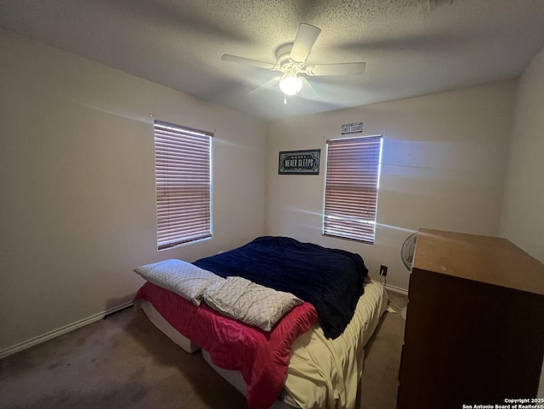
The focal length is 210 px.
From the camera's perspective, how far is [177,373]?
1.52 metres

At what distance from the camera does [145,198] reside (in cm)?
235

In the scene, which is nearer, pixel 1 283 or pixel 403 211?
pixel 1 283

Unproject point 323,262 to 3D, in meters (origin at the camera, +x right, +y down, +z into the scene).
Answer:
(0.54, 0.61, 2.24)

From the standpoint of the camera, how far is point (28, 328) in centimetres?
170

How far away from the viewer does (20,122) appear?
1602 millimetres

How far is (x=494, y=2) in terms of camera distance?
47.8 inches

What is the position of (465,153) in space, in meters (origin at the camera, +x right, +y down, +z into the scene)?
(2.10, -0.55, 2.30)

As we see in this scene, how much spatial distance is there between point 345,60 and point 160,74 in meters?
1.80

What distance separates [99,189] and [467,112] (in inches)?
151

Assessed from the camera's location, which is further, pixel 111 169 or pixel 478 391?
pixel 111 169

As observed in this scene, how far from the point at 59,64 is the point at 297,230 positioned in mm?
3275

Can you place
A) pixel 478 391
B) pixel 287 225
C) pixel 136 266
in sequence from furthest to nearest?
pixel 287 225 → pixel 136 266 → pixel 478 391

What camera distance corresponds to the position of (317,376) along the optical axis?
1.19m

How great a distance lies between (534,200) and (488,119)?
3.51ft

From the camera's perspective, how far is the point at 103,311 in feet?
6.89

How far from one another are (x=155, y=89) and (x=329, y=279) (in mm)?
2693

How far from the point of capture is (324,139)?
3197mm

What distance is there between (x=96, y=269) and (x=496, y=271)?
9.57ft

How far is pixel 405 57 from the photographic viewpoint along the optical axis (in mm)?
1758

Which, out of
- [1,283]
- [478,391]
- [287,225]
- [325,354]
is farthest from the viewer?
[287,225]

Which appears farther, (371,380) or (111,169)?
(111,169)

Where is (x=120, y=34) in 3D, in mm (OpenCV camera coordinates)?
(-1134, -1271, 1579)
